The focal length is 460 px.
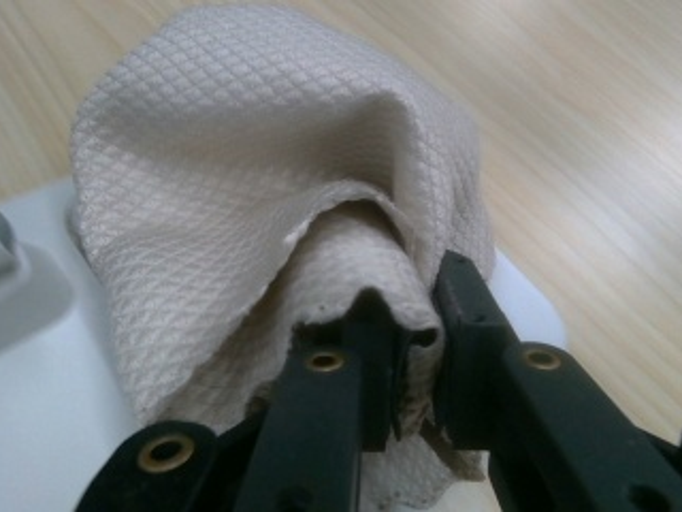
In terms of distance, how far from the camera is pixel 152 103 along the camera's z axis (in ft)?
0.283

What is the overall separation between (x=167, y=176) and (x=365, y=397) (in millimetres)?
58

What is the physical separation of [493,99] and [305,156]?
0.482 ft

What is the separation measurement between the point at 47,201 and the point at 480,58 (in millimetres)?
193

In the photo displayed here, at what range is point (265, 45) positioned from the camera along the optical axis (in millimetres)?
86

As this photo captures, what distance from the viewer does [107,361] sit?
0.105 m

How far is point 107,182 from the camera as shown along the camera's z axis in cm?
9.3

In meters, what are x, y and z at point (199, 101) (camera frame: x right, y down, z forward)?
(-0.026, -0.028, 0.086)

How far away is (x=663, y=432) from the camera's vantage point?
13.5 centimetres

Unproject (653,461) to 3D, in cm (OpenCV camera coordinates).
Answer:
(3.3, 2.2, 4.8)

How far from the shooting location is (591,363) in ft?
0.470

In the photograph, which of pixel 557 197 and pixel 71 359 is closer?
pixel 71 359

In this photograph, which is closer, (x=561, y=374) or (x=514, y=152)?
(x=561, y=374)

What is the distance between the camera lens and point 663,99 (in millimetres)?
232

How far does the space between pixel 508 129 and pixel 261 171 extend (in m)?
0.141

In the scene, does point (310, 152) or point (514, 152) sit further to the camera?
point (514, 152)

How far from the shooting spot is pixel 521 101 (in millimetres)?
209

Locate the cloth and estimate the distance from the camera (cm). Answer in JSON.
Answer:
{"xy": [263, 182], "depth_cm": 9.5}
